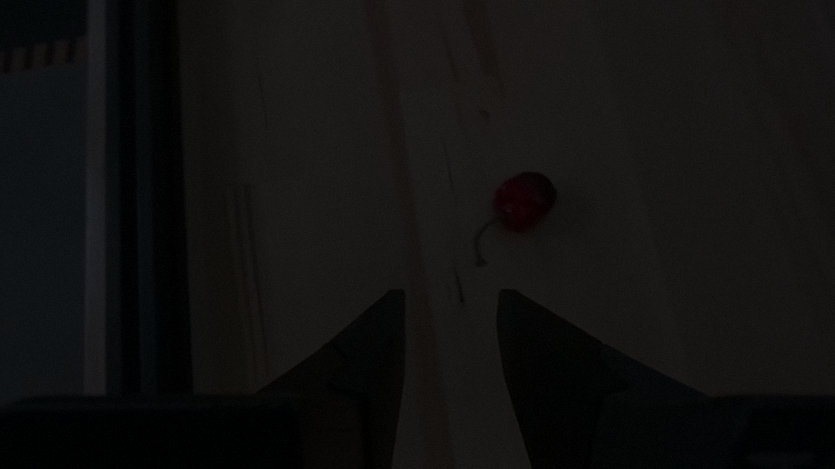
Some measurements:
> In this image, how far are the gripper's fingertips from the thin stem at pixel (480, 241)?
Looks like 5.8 centimeters.
